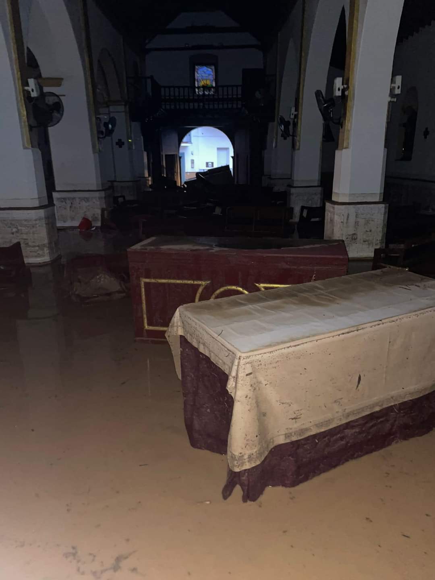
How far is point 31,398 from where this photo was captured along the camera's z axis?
328 cm

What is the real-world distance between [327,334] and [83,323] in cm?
321

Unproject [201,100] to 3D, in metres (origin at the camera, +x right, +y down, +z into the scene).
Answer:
(-0.64, -7.86, 17.80)

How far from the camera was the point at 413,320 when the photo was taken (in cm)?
242

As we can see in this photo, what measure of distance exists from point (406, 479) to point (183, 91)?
757 inches

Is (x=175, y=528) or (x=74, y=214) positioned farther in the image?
(x=74, y=214)

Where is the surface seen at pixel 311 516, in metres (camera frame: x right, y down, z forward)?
(0.48, 1.15, 2.17)

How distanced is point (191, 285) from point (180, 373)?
97cm

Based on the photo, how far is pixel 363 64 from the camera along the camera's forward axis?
20.0 ft

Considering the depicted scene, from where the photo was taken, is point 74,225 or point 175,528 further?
point 74,225

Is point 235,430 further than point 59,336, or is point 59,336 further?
point 59,336

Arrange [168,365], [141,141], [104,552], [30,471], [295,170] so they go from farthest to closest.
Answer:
[141,141], [295,170], [168,365], [30,471], [104,552]

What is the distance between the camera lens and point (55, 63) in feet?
30.8

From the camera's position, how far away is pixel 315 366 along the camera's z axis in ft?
7.16

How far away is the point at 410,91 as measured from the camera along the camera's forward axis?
11922 mm

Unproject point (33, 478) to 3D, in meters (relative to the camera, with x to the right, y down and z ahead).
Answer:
(-1.05, 1.08, 2.46)

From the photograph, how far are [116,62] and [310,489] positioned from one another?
14157 millimetres

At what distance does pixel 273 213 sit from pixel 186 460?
6454mm

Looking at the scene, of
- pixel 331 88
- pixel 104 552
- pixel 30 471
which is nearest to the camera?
pixel 104 552

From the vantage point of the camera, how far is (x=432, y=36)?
34.2 feet

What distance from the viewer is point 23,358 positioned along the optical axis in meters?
3.90

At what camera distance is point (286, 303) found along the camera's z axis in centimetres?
267

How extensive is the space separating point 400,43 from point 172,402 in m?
13.2
